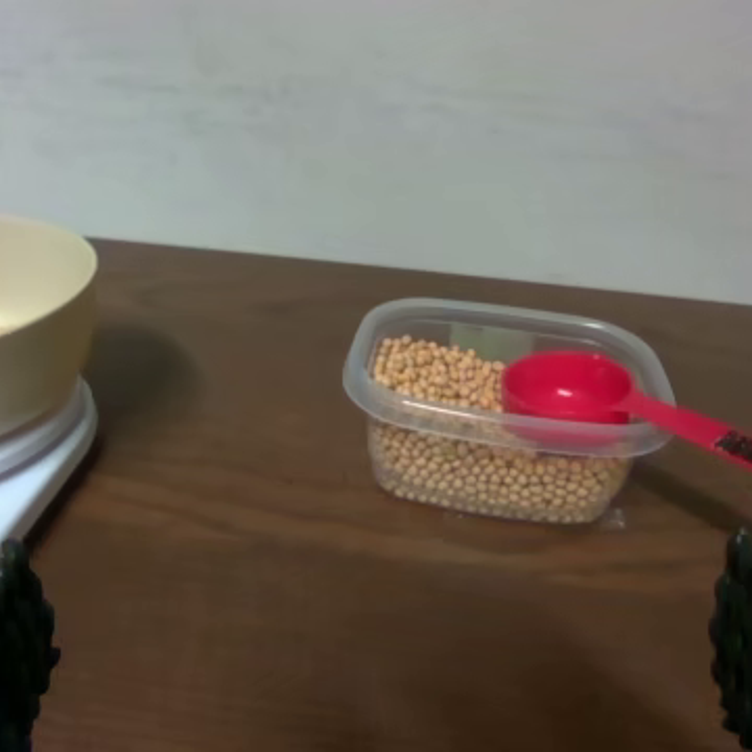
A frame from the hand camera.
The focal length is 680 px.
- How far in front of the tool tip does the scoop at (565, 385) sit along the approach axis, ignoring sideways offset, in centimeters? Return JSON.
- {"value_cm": 25.0}
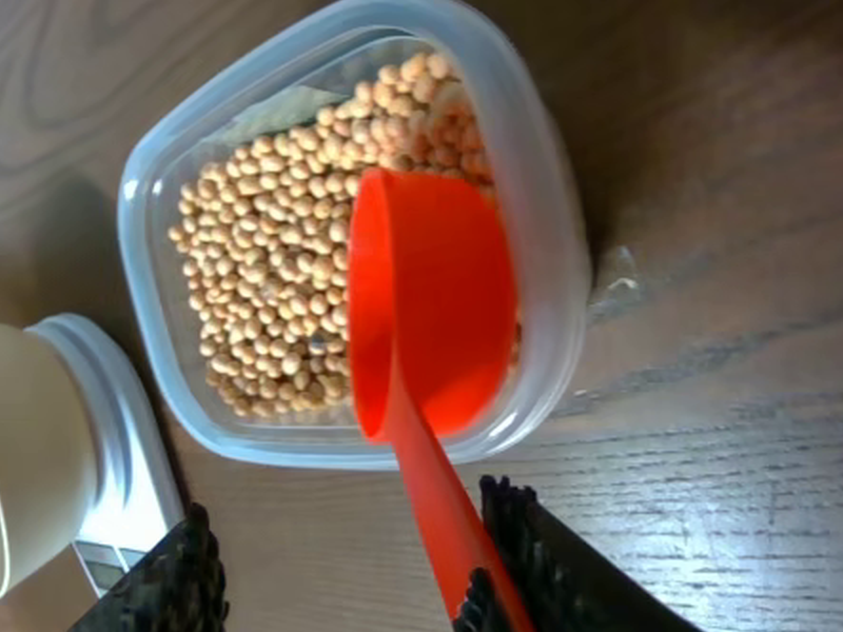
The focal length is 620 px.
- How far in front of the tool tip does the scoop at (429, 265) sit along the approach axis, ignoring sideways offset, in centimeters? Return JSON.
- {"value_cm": 5.4}
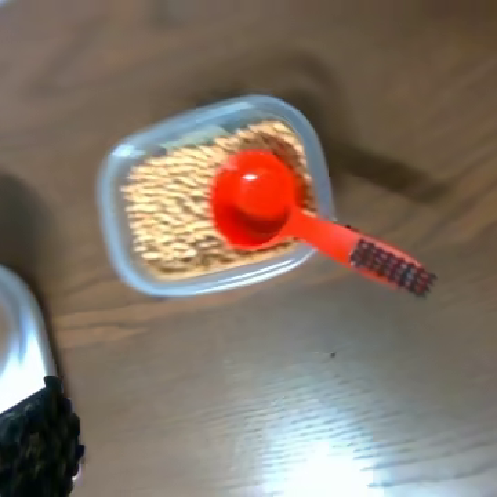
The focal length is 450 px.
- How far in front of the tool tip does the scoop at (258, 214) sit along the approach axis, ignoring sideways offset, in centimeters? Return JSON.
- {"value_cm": 22.6}
